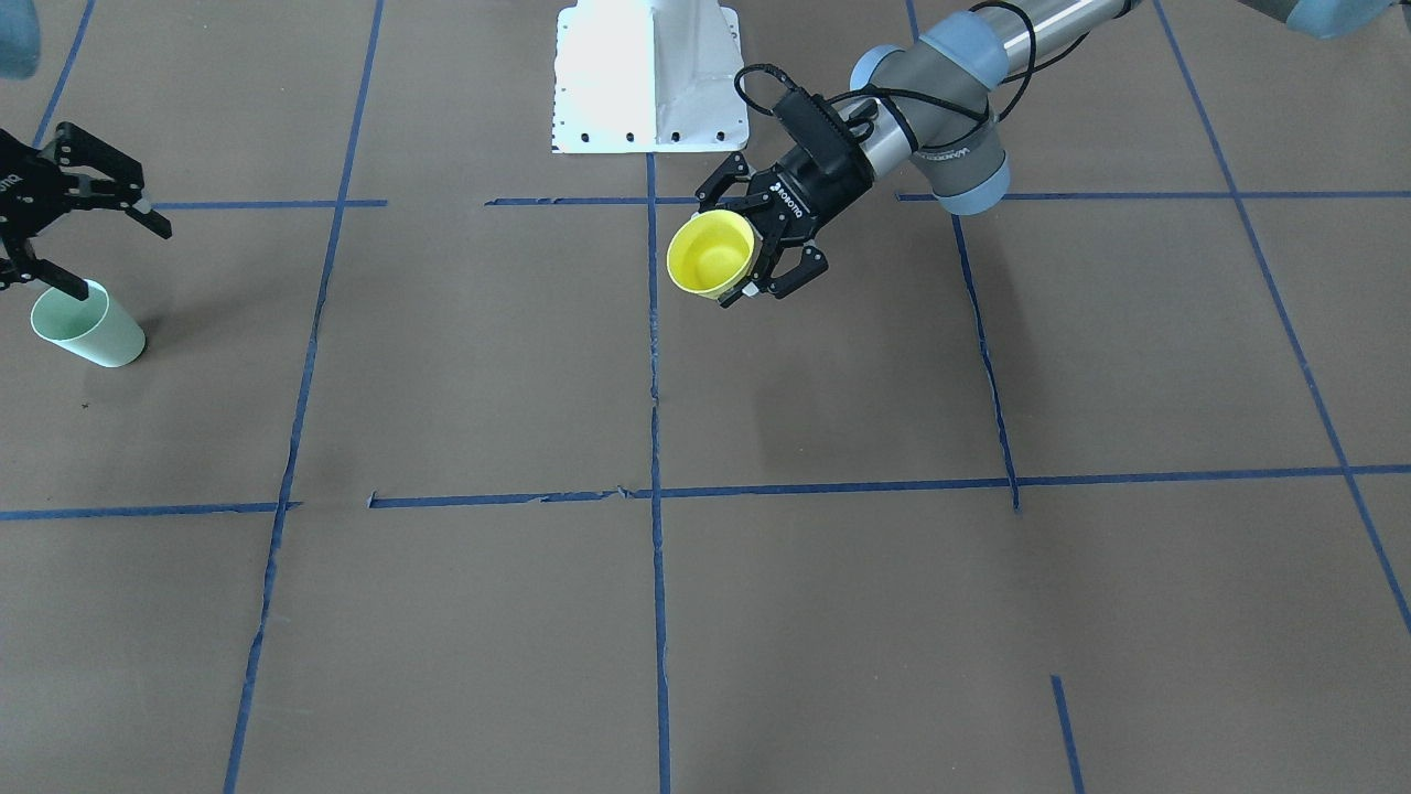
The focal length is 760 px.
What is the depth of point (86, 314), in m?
0.844
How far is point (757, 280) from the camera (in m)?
0.704
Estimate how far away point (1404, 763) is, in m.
0.752
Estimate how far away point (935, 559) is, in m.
0.818
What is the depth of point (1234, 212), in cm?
103.2
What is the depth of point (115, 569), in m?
0.776
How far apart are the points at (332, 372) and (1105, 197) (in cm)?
100.9
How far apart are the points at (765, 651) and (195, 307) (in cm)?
76.9
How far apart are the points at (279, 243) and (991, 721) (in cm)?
97.9
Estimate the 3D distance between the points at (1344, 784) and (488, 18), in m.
1.386
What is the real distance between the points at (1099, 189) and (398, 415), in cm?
94.9
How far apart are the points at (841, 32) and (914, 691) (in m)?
0.918
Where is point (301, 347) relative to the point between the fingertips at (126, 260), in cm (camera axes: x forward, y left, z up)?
23.3, -2.6, -5.8
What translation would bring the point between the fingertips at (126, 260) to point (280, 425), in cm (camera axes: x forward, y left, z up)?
19.6, -2.2, -14.7
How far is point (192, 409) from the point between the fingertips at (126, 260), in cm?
24.7
